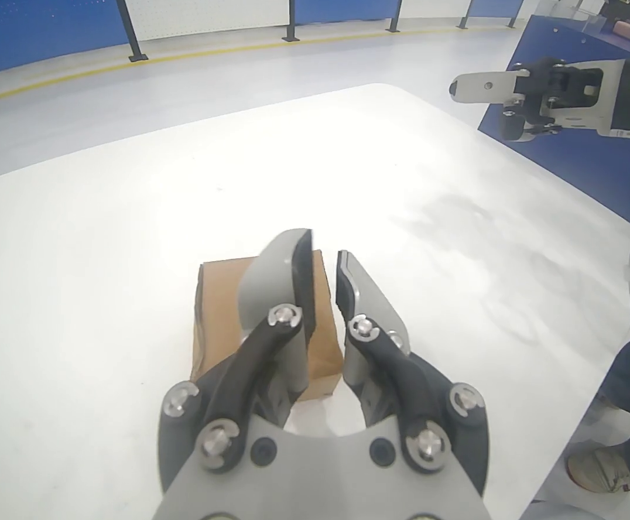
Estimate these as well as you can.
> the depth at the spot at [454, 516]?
4.8 centimeters.
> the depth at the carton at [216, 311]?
17.5 centimeters.
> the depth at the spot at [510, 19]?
393.1 centimeters.
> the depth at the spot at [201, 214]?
33.3 centimeters.
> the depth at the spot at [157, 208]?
33.4 centimeters.
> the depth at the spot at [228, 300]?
18.0 centimeters.
